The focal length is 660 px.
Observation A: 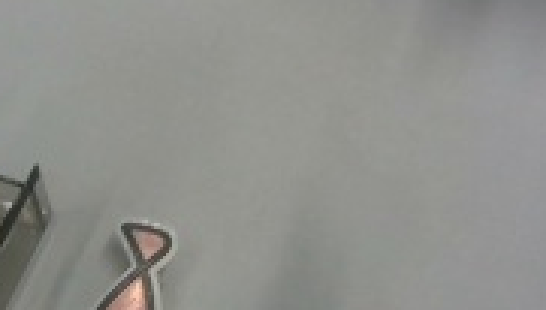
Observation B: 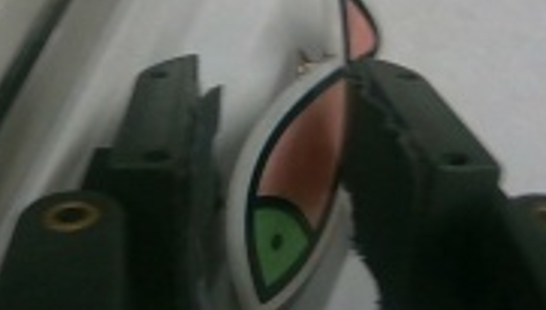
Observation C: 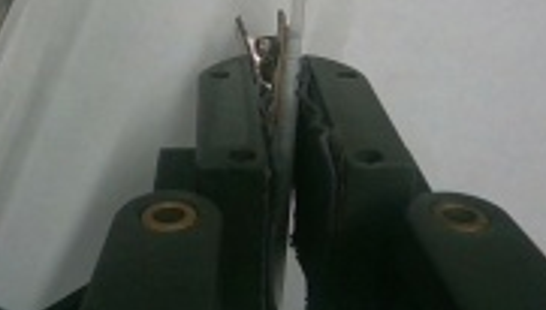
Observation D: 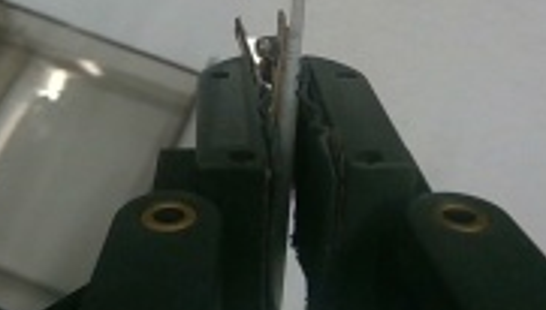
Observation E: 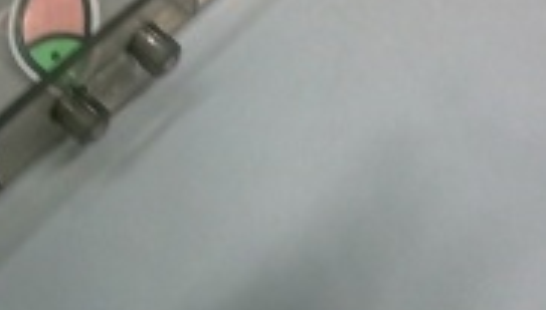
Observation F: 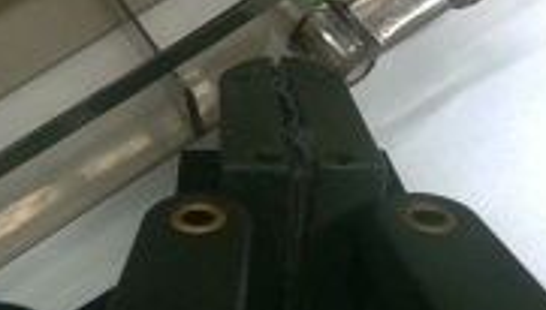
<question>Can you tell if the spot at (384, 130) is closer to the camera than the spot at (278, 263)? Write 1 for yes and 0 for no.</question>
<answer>0</answer>
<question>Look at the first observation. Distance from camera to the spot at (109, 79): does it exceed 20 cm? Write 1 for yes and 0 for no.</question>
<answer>1</answer>
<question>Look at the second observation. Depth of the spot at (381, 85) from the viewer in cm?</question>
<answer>Roughly 8.8 cm.</answer>
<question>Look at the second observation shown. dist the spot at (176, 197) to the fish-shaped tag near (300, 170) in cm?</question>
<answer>My estimate is 2.4 cm.</answer>
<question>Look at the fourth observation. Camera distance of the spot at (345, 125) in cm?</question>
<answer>8.5 cm, roughly.</answer>
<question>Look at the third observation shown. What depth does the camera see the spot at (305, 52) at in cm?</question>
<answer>Somewhere near 13.3 cm.</answer>
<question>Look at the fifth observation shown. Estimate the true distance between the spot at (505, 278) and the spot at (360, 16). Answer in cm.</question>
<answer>I get 8.2 cm.</answer>
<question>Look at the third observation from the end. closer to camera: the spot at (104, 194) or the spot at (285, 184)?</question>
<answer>The spot at (285, 184), by the look of it.</answer>
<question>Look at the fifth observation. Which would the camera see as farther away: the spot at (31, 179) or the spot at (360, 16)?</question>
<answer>Probably the spot at (360, 16).</answer>
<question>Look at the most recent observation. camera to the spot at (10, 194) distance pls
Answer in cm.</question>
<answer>It's 8.8 cm away.</answer>
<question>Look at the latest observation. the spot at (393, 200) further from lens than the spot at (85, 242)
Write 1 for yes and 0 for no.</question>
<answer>0</answer>
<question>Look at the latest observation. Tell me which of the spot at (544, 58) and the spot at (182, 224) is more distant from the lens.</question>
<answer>That would be the spot at (544, 58).</answer>
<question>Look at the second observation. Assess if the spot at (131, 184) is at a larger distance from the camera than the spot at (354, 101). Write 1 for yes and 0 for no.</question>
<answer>0</answer>
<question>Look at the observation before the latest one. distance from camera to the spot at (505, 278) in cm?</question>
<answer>The depth is 17.1 cm.</answer>
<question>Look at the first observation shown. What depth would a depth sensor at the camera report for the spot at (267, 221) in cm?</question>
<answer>The camera is 21.5 cm from the spot at (267, 221).</answer>
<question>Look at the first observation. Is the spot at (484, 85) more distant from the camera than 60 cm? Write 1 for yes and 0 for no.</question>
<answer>0</answer>
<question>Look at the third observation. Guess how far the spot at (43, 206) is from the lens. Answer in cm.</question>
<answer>Looks like 11.5 cm.</answer>
